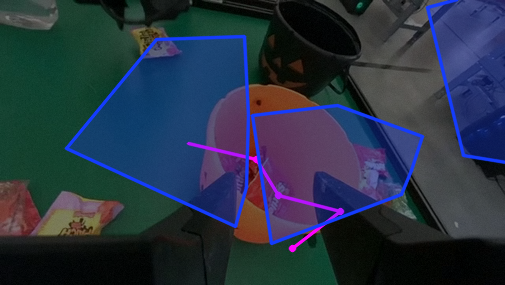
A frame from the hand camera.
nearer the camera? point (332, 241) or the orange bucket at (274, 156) point (332, 241)
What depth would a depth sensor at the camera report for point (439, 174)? 80.5 inches
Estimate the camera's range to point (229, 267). 12.2 inches
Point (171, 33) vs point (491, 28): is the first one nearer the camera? yes
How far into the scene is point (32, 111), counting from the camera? 12.8 inches
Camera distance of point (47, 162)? 11.8 inches
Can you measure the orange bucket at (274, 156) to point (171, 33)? 12.9 inches
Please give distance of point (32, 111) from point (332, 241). 15.5 inches
